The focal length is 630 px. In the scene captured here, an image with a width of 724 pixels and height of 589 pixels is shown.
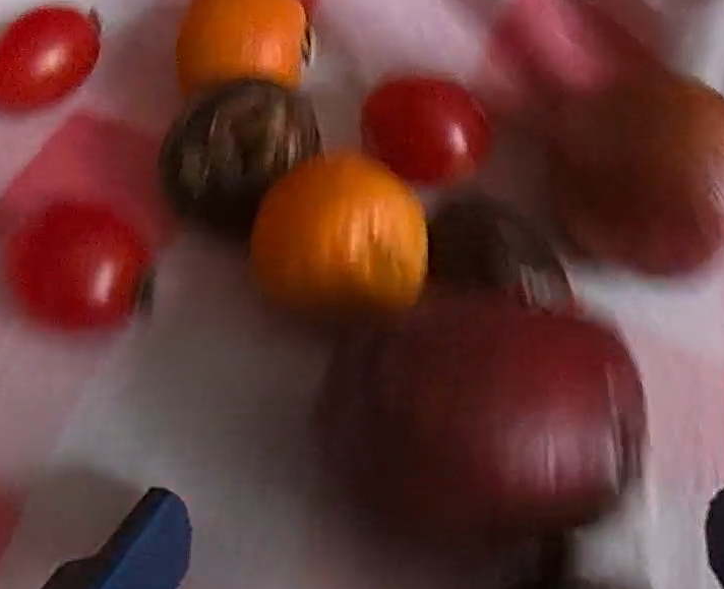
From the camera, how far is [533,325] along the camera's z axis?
0.106m

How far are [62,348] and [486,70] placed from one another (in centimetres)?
15.6

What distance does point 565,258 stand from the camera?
187 mm

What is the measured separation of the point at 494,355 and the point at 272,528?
62 mm

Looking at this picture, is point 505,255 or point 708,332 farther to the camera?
point 708,332

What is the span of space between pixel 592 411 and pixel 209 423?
0.082m

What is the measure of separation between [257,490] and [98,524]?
36 mm

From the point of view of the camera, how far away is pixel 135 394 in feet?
0.443

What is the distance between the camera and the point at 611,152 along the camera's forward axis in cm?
15.8

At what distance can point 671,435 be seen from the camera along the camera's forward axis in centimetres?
15.8

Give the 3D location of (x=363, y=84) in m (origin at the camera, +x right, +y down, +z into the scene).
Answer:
(-0.001, -0.070, 0.203)

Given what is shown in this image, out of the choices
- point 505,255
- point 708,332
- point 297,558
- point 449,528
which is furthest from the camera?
point 708,332

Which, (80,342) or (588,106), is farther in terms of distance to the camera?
(588,106)

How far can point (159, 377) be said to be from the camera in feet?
0.455

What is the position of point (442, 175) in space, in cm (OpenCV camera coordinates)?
(2.3, -3.4, 17.5)

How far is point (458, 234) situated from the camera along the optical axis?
149mm

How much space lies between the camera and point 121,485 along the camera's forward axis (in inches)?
4.83

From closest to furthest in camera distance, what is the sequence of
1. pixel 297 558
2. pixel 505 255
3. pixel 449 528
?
pixel 449 528 → pixel 297 558 → pixel 505 255

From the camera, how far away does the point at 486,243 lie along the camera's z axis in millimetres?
148

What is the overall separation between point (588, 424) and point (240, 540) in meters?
0.074

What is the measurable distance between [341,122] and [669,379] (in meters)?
0.130

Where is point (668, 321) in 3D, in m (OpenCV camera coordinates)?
(0.097, 0.008, 0.183)
